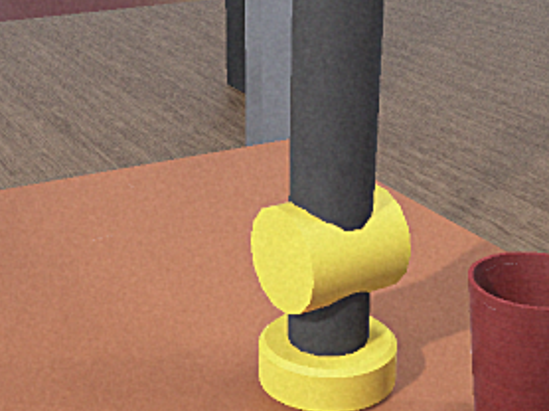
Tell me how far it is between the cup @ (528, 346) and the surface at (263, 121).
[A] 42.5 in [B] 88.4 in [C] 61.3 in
[B]
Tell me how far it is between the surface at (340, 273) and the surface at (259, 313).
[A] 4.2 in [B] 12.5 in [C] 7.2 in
[C]
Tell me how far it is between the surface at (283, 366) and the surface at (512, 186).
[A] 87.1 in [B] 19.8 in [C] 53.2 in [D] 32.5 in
[A]
